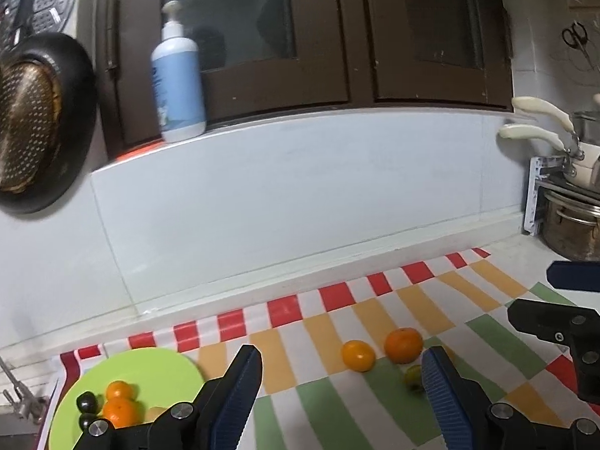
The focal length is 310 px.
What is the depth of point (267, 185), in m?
0.36
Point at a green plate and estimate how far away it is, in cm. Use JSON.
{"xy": [165, 378], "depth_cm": 29.7}
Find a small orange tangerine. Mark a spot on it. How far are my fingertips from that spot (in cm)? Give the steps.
Where the fingertips would meet: pixel (340, 351), depth: about 13.1 cm
Small orange tangerine: pixel (357, 355), depth: about 30.0 cm
Forward = object depth - fingertip depth = 30.0 - 13.1 = 16.9 cm
Right of the fingertips: about 1.7 cm
Down from the fingertips: about 4.9 cm
Straight-line distance = sqrt(forward^2 + right^2 + down^2) = sqrt(16.9^2 + 1.7^2 + 4.9^2) = 17.7 cm
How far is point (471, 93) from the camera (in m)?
0.48
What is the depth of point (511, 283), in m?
0.41
